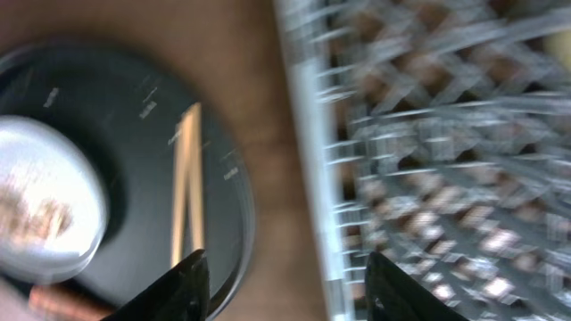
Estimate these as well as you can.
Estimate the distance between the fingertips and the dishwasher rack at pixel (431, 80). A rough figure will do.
It's 0.24 meters.
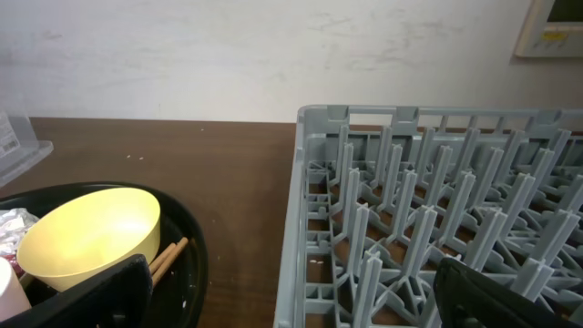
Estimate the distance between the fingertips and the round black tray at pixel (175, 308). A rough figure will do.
It's 0.22 meters.
